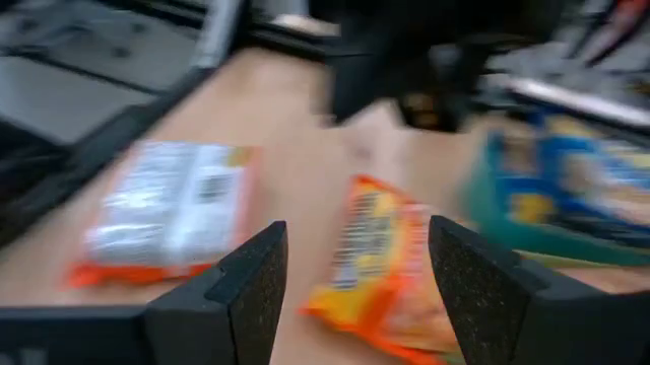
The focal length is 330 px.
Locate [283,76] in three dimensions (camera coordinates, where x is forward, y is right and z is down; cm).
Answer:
(47.9, -5.9, -15.4)

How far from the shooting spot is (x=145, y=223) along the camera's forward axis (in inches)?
8.70

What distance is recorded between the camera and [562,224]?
250mm

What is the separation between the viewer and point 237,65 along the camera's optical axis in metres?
0.479

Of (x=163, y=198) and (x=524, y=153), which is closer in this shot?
(x=163, y=198)

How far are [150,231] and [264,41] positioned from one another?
1.330 feet

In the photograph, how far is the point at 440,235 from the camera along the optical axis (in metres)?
0.094

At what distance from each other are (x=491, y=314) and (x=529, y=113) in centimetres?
53.3

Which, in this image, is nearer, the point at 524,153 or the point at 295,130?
the point at 524,153

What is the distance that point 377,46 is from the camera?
0.170 m

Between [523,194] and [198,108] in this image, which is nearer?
[523,194]

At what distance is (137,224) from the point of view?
8.65 inches

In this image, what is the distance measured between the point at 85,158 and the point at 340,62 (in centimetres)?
25.5

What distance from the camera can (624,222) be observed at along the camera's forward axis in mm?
229

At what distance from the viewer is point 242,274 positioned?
68 millimetres

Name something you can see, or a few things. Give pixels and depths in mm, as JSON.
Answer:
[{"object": "packet", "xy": [384, 266], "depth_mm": 233}]

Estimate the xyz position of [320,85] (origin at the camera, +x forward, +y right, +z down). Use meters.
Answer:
(0.478, -0.006, -0.141)

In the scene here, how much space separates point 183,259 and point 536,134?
0.310 m
